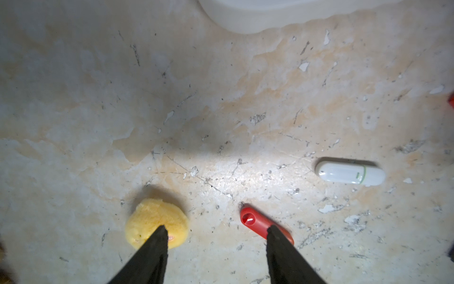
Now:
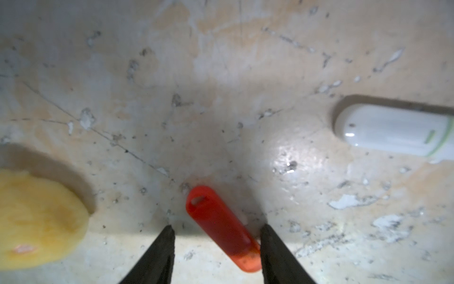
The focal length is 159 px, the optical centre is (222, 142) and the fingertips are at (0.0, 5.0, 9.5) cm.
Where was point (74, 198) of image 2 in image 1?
[183, 212]
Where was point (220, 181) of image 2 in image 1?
[259, 200]
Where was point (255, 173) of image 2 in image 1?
[278, 195]
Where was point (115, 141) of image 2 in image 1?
[206, 181]
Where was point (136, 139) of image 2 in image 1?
[217, 180]
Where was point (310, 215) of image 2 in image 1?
[309, 217]
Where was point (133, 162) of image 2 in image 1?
[214, 191]
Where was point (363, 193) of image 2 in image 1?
[335, 203]
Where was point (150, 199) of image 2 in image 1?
[220, 212]
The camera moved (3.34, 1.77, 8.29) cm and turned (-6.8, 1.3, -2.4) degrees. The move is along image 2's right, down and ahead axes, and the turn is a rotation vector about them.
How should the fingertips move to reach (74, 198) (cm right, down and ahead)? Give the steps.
Same point in image 1: (183, 212)
Lens distortion: small
With the camera's turn undone = (183, 212) rotated by (6.8, -1.3, 2.4) degrees = (178, 189)
Disparity in x = 178 - 74 = 104 px
Pixels from centre = 178 - 222 = -44 px
Depth = (focal length * move right - pixels from centre * move ahead) / disparity = (159 * 3.34 - (-44) * 8.29) / 104 = (531.06 - (-364.76)) / 104 = 895.82 / 104 = 8.6 cm
Right of the camera ~ -8.1 cm
Down from the camera ~ 2.9 cm
Offset = (right, down, depth) - fingertips = (-8.1, 2.9, 8.6) - (0.0, 5.0, 9.5) = (-8.1, -2.1, -0.9) cm
Would the fingertips close on that exact spot? no
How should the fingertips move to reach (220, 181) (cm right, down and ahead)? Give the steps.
Same point in image 1: (259, 200)
Lens distortion: small
With the camera's turn undone = (259, 200) rotated by (6.8, -1.3, 2.4) degrees = (252, 181)
Disparity in x = 252 - 220 = 32 px
Pixels from centre = 252 - 222 = 30 px
Depth = (focal length * move right - pixels from centre * move ahead) / disparity = (159 * 3.34 - 30 * 8.29) / 32 = (531.06 - 248.7) / 32 = 282.36 / 32 = 8.8 cm
Right of the camera ~ -0.2 cm
Down from the camera ~ 2.0 cm
Offset = (right, down, depth) - fingertips = (-0.2, 2.0, 8.8) - (0.0, 5.0, 9.5) = (-0.2, -3.0, -0.7) cm
Would the fingertips close on that exact spot? no
